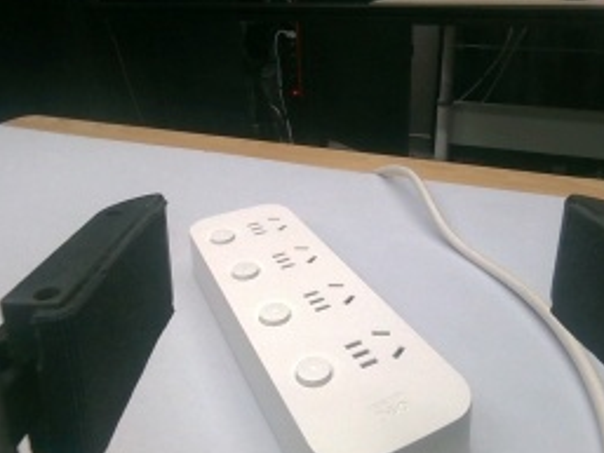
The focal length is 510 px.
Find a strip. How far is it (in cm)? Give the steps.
Location: (325, 341)
Edges: (263, 414), (378, 296)
Size in pixels = sqrt((378 - 263)^2 + (414 - 296)^2) = 165 px
Real size ≈ 7.6 cm
Distance = focal length * real size / size in pixels = 510 * 7.6 / 165 = 23.5 cm
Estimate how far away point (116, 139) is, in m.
0.661
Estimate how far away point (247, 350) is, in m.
0.232
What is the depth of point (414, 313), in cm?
28.8
